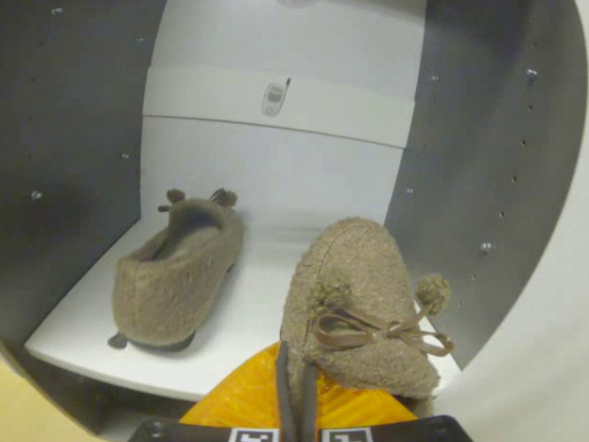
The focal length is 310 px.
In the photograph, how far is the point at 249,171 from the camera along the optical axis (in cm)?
38.8

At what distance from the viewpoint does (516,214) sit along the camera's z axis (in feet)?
0.567

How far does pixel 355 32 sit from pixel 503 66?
213 millimetres

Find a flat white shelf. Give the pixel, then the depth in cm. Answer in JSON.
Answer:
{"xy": [245, 326], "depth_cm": 23.4}

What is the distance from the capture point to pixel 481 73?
214mm

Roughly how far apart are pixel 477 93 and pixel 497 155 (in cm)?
7.9

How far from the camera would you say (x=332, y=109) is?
361 millimetres

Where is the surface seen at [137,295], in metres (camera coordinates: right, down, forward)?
(-0.097, 0.053, 0.170)

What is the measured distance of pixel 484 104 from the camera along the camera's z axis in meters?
0.215

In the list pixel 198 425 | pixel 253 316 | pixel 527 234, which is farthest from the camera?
pixel 253 316

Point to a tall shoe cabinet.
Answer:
(46, 108)

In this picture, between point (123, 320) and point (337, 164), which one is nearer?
point (123, 320)

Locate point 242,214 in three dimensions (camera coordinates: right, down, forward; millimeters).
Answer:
(-70, -10, 413)

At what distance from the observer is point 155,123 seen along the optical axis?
1.156ft

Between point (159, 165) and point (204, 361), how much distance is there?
295mm

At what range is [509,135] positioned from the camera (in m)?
0.184

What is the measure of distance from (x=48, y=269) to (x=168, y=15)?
36.6 centimetres

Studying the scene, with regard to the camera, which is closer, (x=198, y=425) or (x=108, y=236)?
(x=198, y=425)

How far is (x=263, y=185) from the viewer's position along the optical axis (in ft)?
1.302
